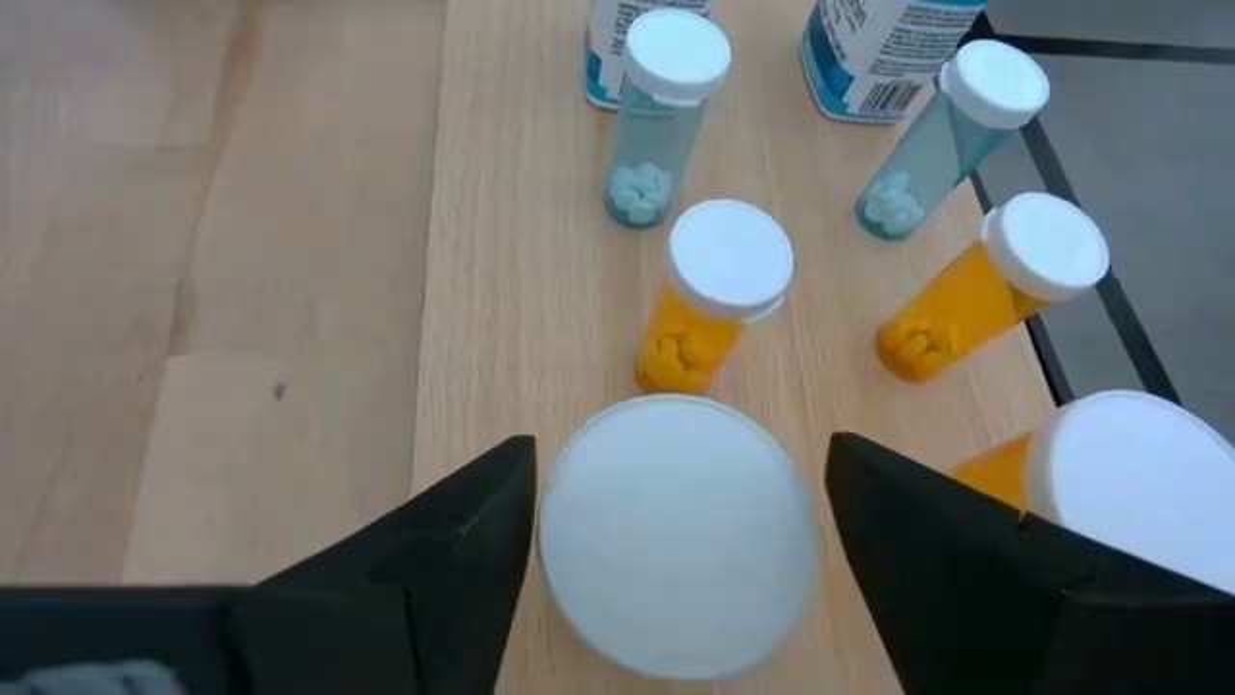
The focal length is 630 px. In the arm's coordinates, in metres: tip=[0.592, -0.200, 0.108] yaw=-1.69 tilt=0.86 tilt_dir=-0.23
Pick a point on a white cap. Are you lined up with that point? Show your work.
White cap: pixel (666, 531)
Going straight down, the gripper lands at: (680, 456)
Gap right in the picture ~ -0.006 m
Gap up in the picture ~ -0.016 m
Picture right, in the arm's axes = (cos(yaw), sin(yaw)) = (cos(-1.69), sin(-1.69)) = (-0.119, -0.993)
Picture up, in the arm's axes = (-sin(yaw), cos(yaw)) = (0.993, -0.119)
Move = gap right * picture right + gap up * picture up = -0.006 * (-0.119, -0.993) + (-0.016) * (0.993, -0.119) = (-0.015, 0.008) m
Target = tip + move = (0.592, -0.200) + (-0.015, 0.008) = (0.577, -0.192) m
Distance to move = sqrt((-0.015)**2 + 0.008**2) = 0.017 m
Lined up (within 0.02 m)? 0.017 < 0.02, so yes
